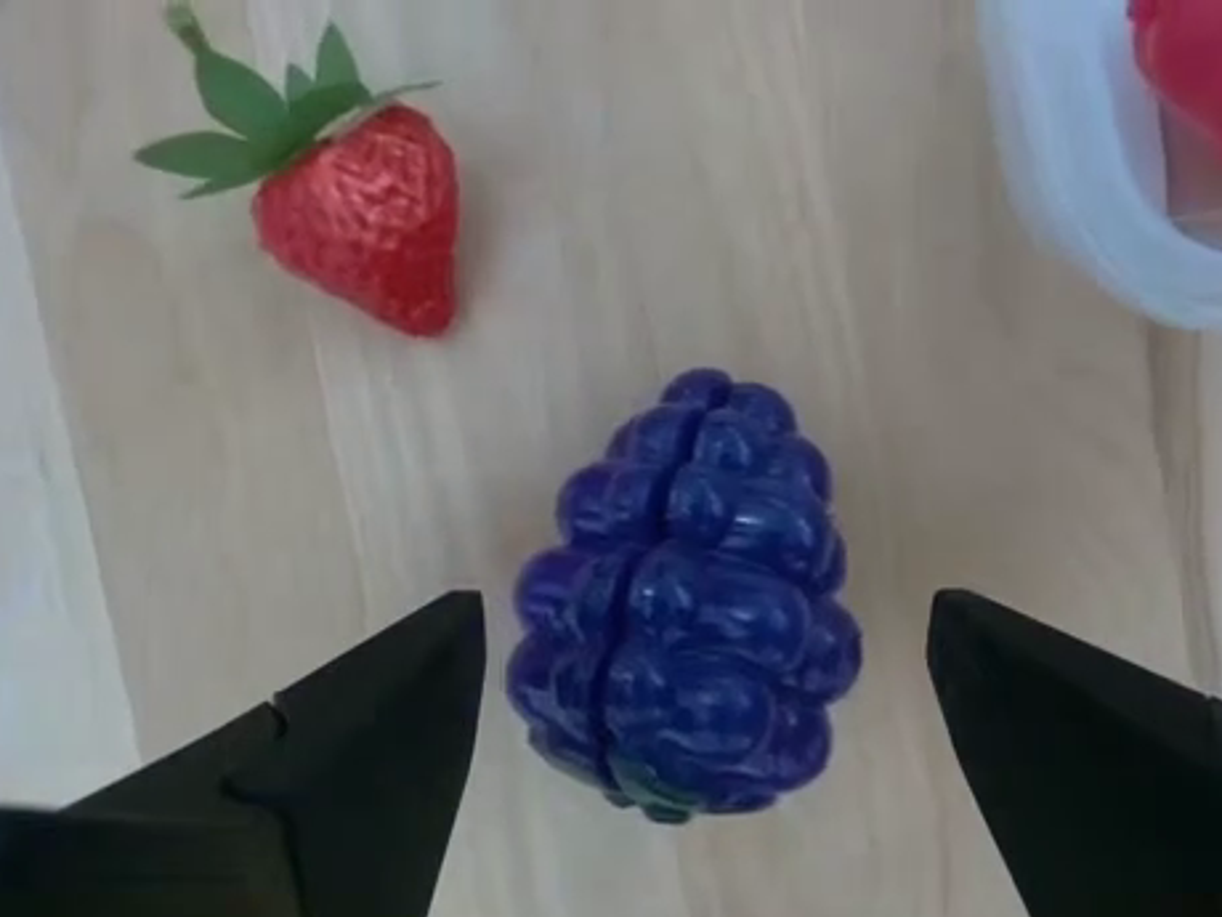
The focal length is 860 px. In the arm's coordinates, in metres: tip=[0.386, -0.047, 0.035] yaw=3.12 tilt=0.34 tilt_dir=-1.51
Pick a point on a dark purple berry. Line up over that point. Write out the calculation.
Dark purple berry: at (684, 599)
Going straight down, the gripper lands at: (716, 636)
Offset right in the image ~ -0.004 m
Offset up in the image ~ 0.005 m
Image right, in the arm's axes = (cos(yaw), sin(yaw)) = (cos(3.12), sin(3.12)) = (-1.000, 0.022)
Image up, in the arm's axes = (-sin(yaw), cos(yaw)) = (-0.022, -1.000)
Move = offset right * image right + offset up * image up = -0.004 * (-1.000, 0.022) + 0.005 * (-0.022, -1.000) = (0.004, -0.005) m
New position = tip + move = (0.386, -0.047) + (0.004, -0.005) = (0.390, -0.052) m
Length of the move = sqrt(0.004**2 + (-0.005)**2) = 0.006 m
Lined up before the move (within 0.02 m)? 0.006 < 0.02, so yes
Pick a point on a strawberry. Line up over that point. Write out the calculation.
Strawberry: at (357, 205)
Going straight down, the gripper lands at: (716, 636)
Offset right in the image ~ -0.049 m
Offset up in the image ~ 0.059 m
Image right, in the arm's axes = (cos(yaw), sin(yaw)) = (cos(3.12), sin(3.12)) = (-1.000, 0.022)
Image up, in the arm's axes = (-sin(yaw), cos(yaw)) = (-0.022, -1.000)
Move = offset right * image right + offset up * image up = -0.049 * (-1.000, 0.022) + 0.059 * (-0.022, -1.000) = (0.048, -0.060) m
New position = tip + move = (0.386, -0.047) + (0.048, -0.060) = (0.434, -0.107) m
Length of the move = sqrt(0.048**2 + (-0.060)**2) = 0.077 m
Lined up before the move (within 0.02 m)? 0.077 >= 0.02, so no
